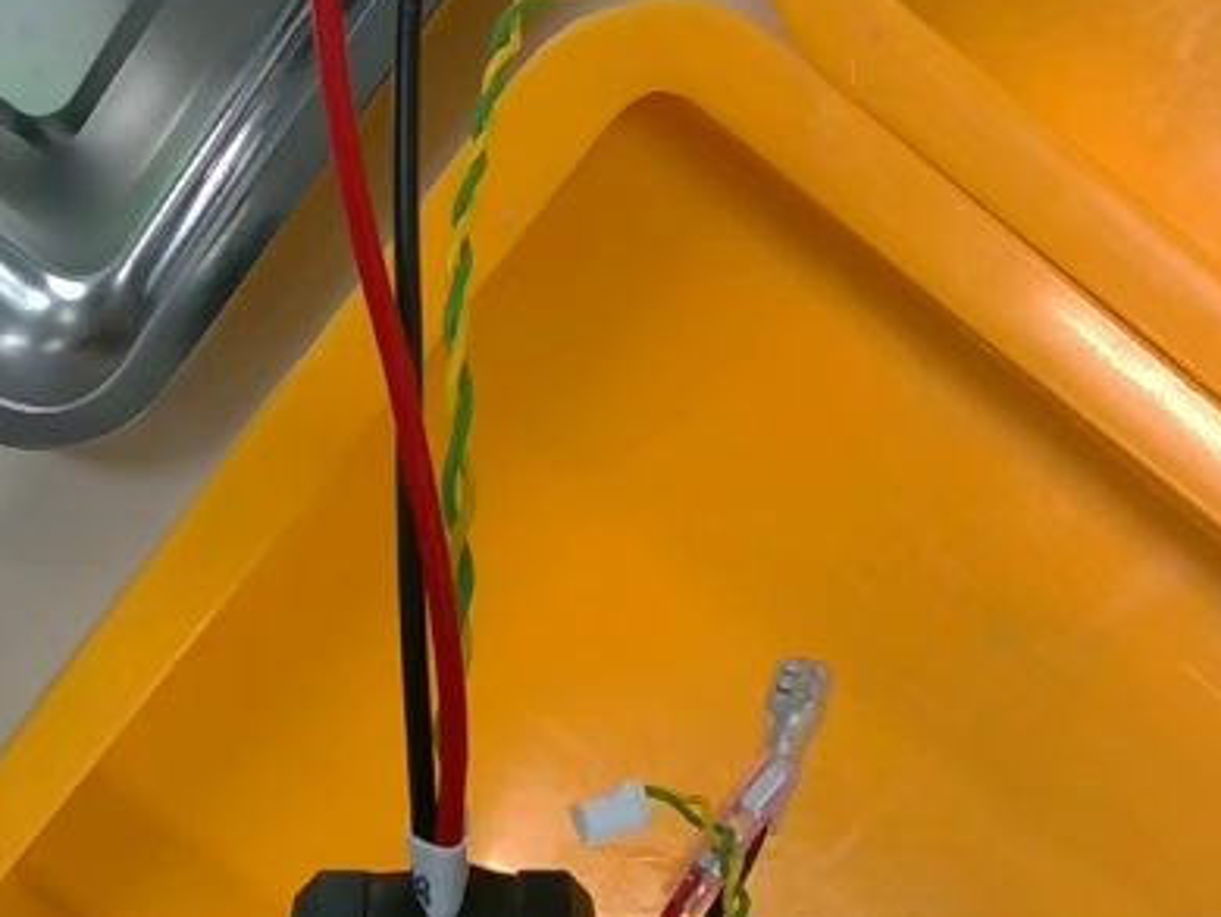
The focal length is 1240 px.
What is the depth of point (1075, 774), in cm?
28.5
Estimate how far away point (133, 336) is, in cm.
26.2
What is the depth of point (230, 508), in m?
0.222
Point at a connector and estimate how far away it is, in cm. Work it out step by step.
Location: (630, 805)
Edges: (576, 832), (647, 799)
Apparent size = √((647 − 576)² + (832 − 799)²) = 78 px
True size ≈ 1.9 cm
Distance from the camera = focal length × true size ÷ apparent size = 1240 × 1.9 ÷ 78 = 30.2 cm
